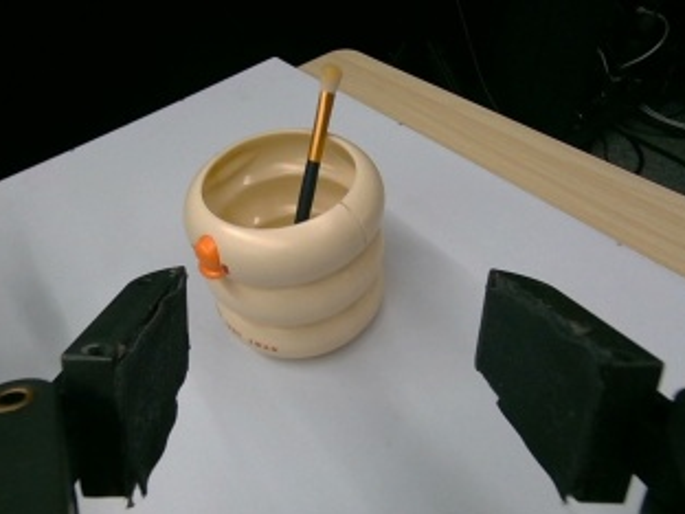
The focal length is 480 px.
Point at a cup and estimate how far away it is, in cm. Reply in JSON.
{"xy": [293, 273], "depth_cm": 22.0}
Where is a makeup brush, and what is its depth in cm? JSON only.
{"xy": [330, 73], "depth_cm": 24.7}
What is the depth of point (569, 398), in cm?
7.3
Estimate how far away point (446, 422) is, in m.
0.243
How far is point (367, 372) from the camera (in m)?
0.268
